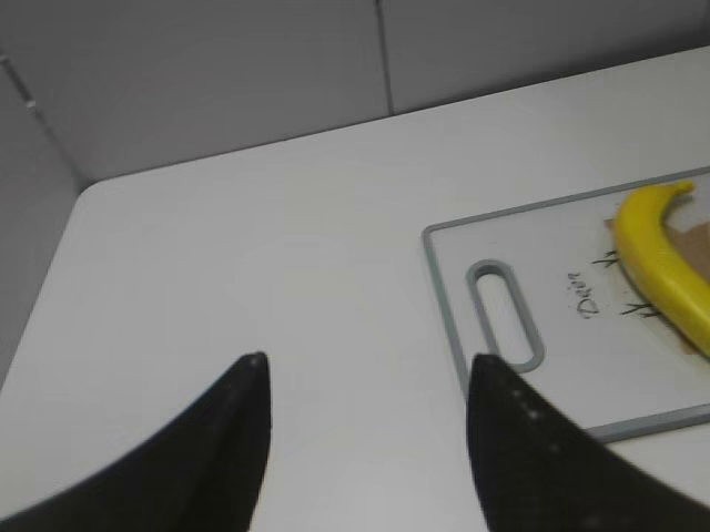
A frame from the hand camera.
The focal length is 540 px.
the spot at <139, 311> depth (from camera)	52.4 centimetres
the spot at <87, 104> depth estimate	62.2 centimetres
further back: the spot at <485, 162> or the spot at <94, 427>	the spot at <485, 162>
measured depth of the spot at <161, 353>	48.5 centimetres
